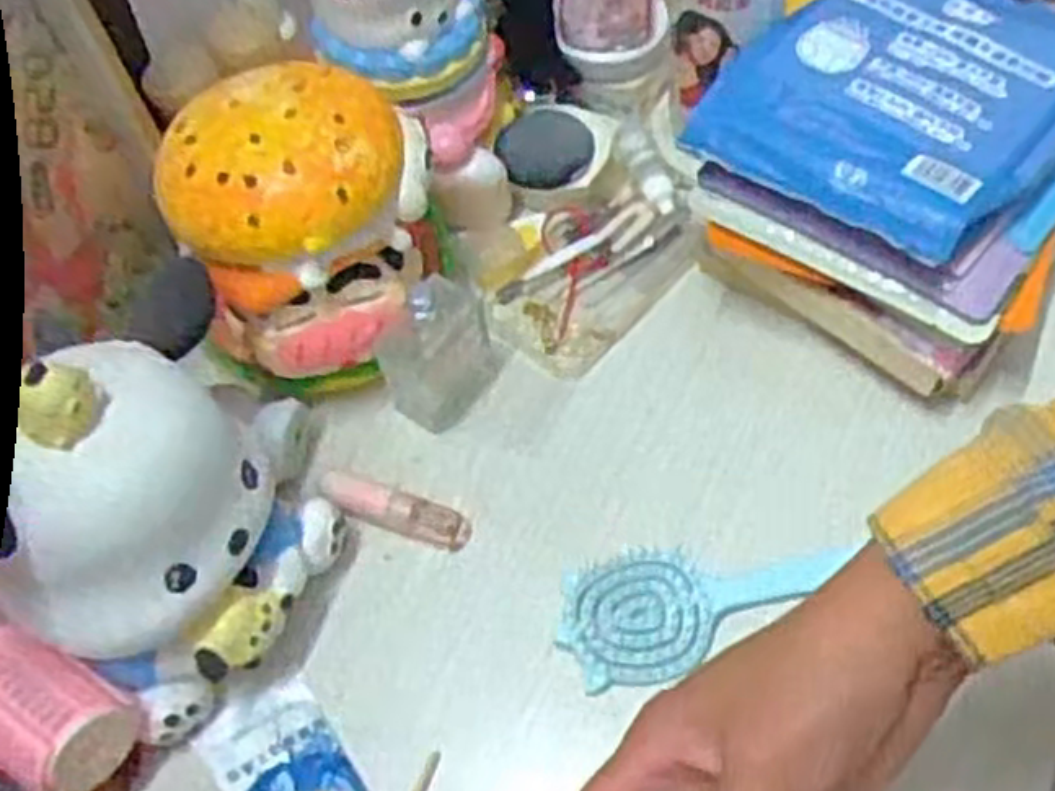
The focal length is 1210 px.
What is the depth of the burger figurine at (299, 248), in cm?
60.7
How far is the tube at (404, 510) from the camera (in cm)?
61.0
